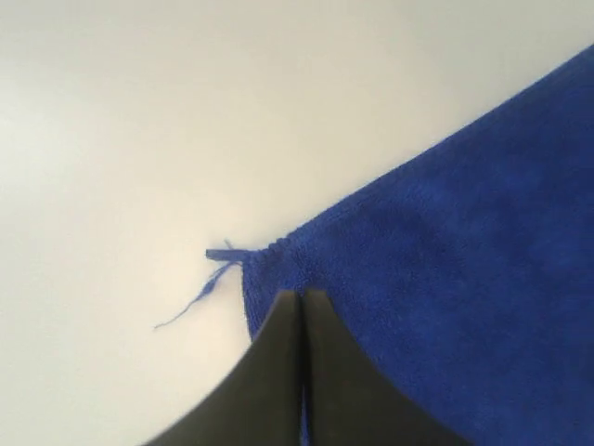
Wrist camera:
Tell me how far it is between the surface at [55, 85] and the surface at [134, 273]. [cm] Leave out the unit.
11
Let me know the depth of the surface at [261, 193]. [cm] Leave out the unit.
23
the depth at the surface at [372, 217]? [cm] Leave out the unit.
23
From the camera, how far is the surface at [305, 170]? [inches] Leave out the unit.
9
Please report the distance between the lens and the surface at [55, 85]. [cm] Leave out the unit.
24
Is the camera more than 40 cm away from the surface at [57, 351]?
nope
